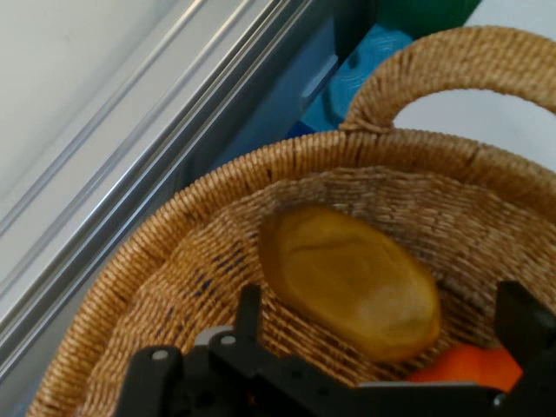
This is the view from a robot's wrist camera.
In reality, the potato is 4.7 cm wide.
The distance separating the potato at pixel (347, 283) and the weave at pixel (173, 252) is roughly 8.0 cm.
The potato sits 21.8 cm from the camera.
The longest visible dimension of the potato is 9.1 cm.
